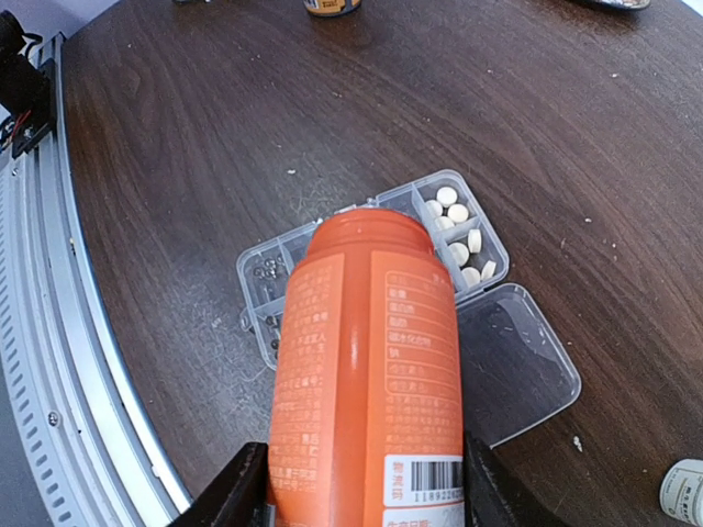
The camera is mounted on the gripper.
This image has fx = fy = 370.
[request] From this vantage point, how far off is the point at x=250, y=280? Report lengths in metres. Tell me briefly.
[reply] The point at x=250, y=280 is at a depth of 0.20 m.
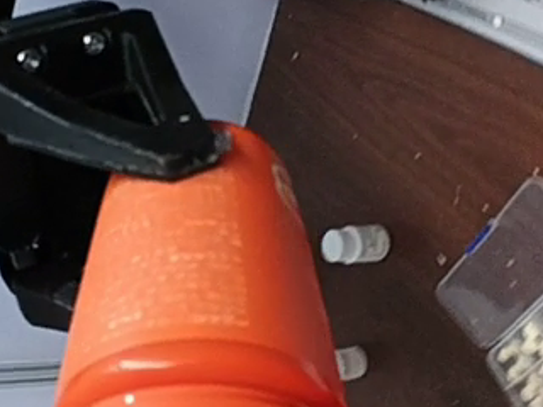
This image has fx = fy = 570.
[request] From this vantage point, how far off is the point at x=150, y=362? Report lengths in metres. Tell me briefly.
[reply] The point at x=150, y=362 is at a depth of 0.08 m.
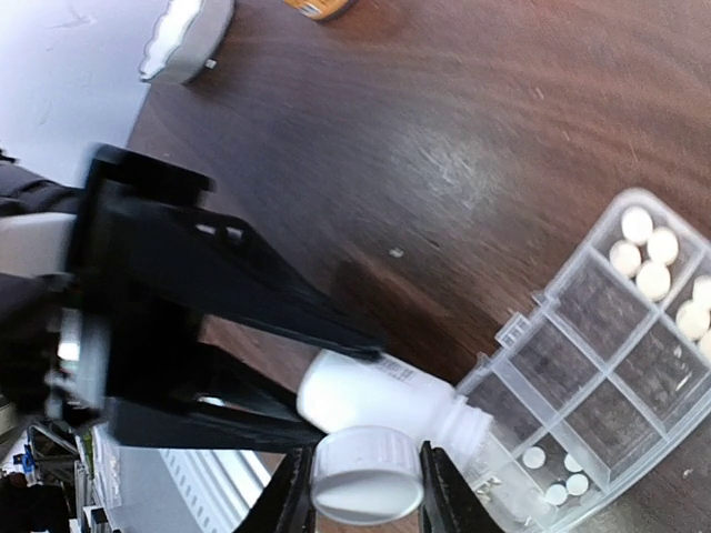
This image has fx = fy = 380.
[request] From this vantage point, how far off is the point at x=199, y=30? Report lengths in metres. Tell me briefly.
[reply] The point at x=199, y=30 is at a depth of 0.29 m.
